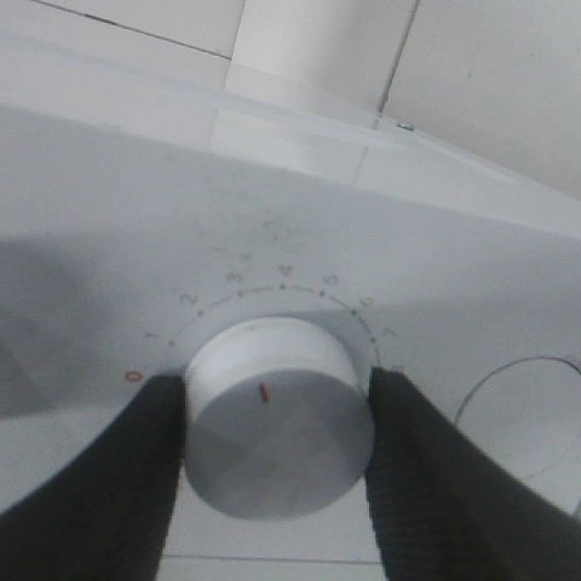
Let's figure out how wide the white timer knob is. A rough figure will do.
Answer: For the white timer knob, the width is 33 mm.
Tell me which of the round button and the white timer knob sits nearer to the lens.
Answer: Checking the round button against the white timer knob, the one with less depth is the white timer knob.
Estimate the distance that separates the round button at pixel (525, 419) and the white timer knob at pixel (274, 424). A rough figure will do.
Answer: The distance from the round button to the white timer knob is 70 mm.
